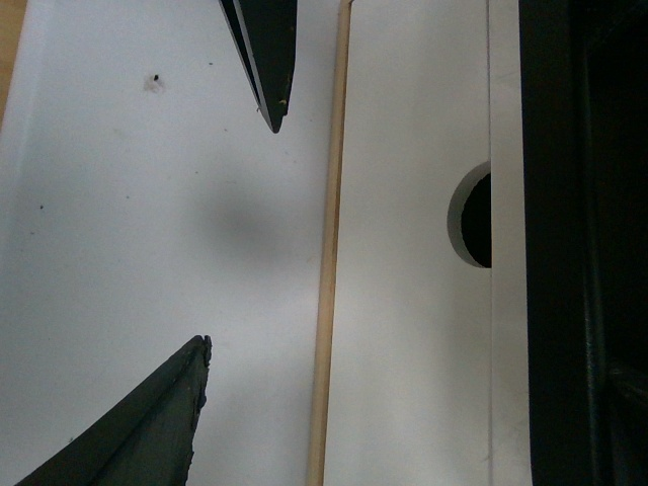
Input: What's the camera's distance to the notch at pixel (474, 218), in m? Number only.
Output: 0.155
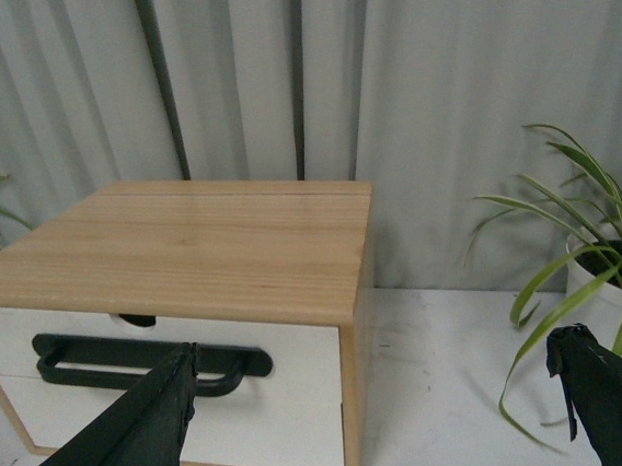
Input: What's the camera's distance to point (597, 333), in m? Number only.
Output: 0.484
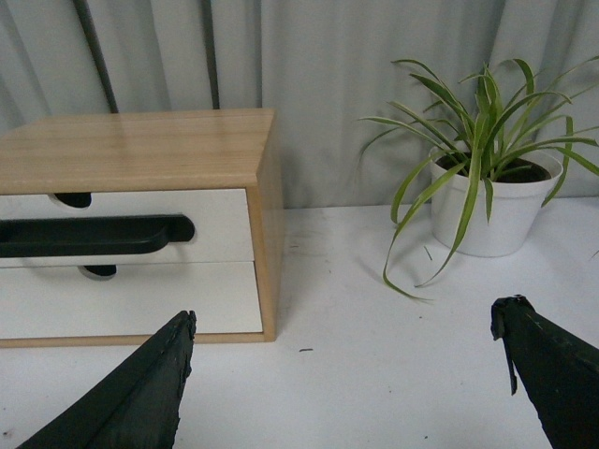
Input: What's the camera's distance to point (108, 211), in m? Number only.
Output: 0.346
